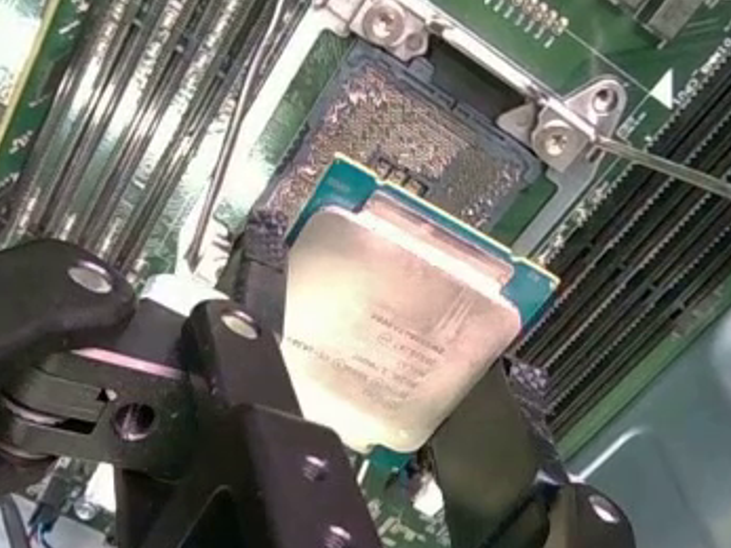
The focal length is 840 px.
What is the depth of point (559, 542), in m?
0.12
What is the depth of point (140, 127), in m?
0.19
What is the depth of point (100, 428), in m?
0.10
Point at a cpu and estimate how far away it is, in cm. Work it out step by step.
Pixel: (405, 308)
Endpoints: (288, 263), (480, 377)
Apparent size = √((480 - 288)² + (377 - 263)²) = 223 px
Physical size ≈ 4.1 cm
Distance from the camera = focal length · physical size / apparent size = 840 · 4.1 / 223 = 15.4 cm
